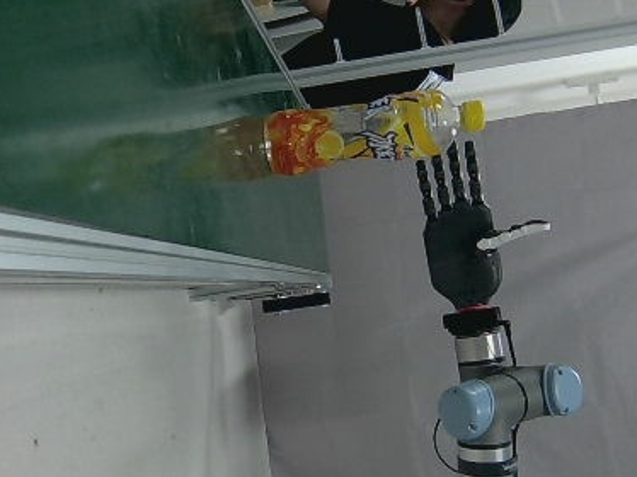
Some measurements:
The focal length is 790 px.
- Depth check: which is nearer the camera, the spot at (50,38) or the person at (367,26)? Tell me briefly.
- It looks like the spot at (50,38) is nearer.
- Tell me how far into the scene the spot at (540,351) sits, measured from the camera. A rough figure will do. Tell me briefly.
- 5 feet, roughly.
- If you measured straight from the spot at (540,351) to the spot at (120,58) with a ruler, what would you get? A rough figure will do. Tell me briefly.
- The distance is about 4 feet.
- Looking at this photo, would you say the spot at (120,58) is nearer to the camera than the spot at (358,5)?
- yes
